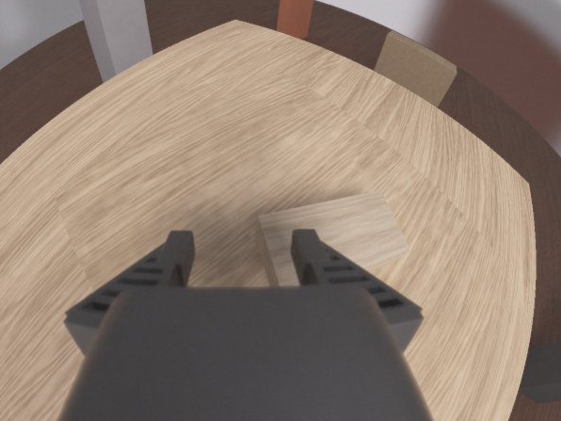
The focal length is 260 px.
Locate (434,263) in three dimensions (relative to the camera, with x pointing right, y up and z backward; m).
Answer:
(0.122, -0.041, -0.182)

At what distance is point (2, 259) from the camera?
0.392ft

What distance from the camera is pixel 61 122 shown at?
19.7 cm

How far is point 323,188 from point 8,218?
26.7 cm

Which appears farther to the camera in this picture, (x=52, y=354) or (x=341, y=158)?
(x=341, y=158)

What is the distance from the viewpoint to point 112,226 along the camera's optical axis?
15.5cm

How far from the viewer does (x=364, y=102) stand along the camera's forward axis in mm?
274

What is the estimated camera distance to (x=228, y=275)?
15.4cm

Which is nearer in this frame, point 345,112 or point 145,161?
point 145,161

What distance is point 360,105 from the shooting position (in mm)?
269

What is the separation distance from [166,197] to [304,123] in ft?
0.457

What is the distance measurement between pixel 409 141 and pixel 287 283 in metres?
0.209

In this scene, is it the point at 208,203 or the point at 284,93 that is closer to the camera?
the point at 208,203

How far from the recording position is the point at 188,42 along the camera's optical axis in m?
0.301

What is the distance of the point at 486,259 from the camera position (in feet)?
0.632

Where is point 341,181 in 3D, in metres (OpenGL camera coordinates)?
(0.048, 0.023, -0.206)

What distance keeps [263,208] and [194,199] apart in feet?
0.159
